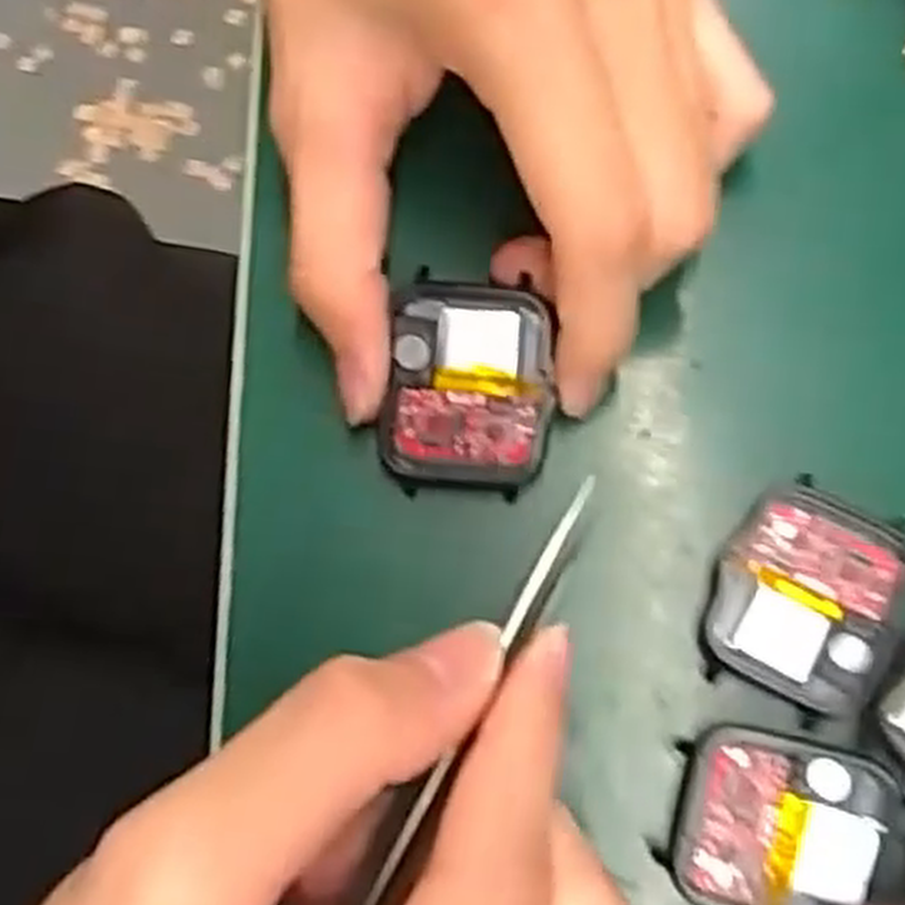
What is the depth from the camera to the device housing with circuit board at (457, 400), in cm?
25.4
